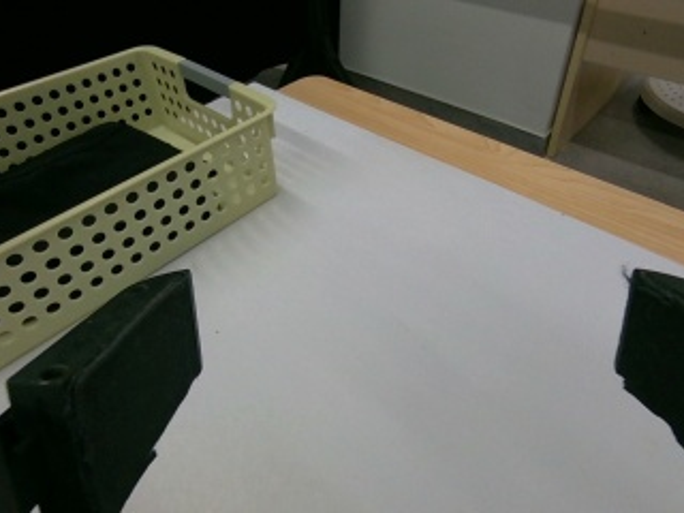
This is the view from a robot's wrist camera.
How far away does the basket at (107, 229) sit from the point where this was shot?
[A] 30.8 cm
[B] 14.1 cm
[C] 67.3 cm
Answer:
[A] 30.8 cm
How far off is the cloth at (43, 176) from whoever took this picture?
[A] 39.8 cm
[B] 84.3 cm
[C] 57.9 cm
[D] 122.6 cm
Answer:
[A] 39.8 cm
From the camera, how far is pixel (58, 323)?
[A] 31.8 cm
[B] 6.6 cm
[C] 18.9 cm
[D] 11.2 cm
Answer:
[A] 31.8 cm
depth from camera for pixel (5, 268)
[A] 16.9 cm
[B] 44.0 cm
[C] 10.5 cm
[D] 27.3 cm
Answer:
[D] 27.3 cm
